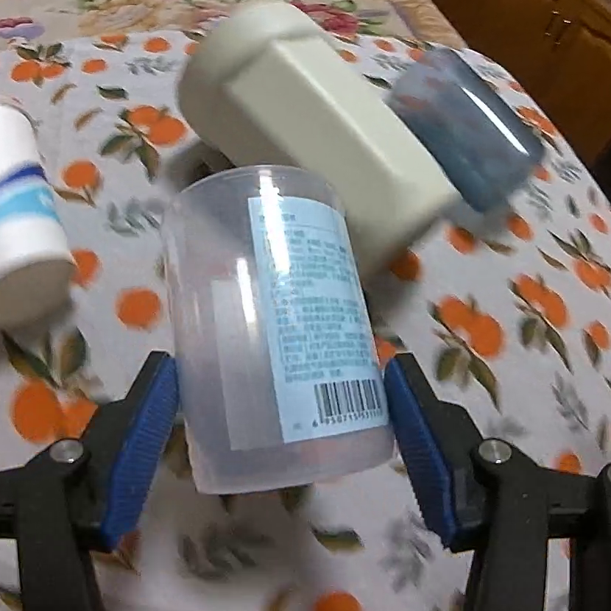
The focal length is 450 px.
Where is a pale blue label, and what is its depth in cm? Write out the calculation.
Location: (279, 332)
Opposite edges: (294, 197), (336, 434)
Size in pixels = sqrt((336 - 294)^2 + (434 - 197)^2) = 241 px
Physical size ≈ 5.8 cm
Depth = focal length * physical size / size in pixels = 450 * 5.8 / 241 = 10.8 cm
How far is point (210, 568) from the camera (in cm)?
14.1
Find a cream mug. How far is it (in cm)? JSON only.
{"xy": [319, 129], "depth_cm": 18.8}
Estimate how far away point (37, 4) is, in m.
0.795
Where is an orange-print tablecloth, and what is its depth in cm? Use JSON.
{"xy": [548, 347], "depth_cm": 23.2}
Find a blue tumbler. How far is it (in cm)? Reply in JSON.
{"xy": [467, 137], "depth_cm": 25.3}
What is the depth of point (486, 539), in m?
0.056
